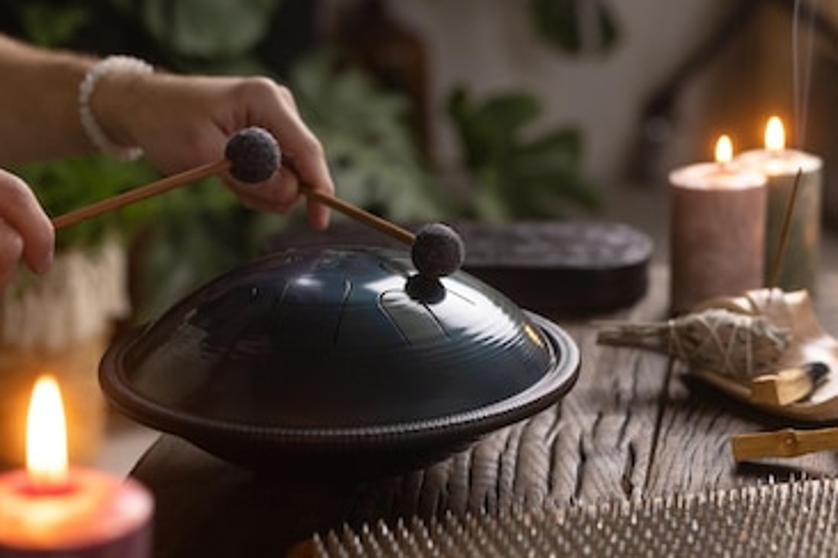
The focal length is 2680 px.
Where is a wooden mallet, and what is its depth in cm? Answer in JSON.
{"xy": [234, 161], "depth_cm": 151.3}
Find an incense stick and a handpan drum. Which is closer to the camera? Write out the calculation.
Incense stick: at (784, 232), depth ≈ 171.9 cm
Handpan drum: at (340, 362), depth ≈ 137.5 cm
Compare the depths: 137.5 < 171.9
Answer: handpan drum
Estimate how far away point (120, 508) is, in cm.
108.3
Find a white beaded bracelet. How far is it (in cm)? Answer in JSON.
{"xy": [88, 108], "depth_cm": 176.1}
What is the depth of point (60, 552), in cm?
105.7
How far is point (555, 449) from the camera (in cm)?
150.5
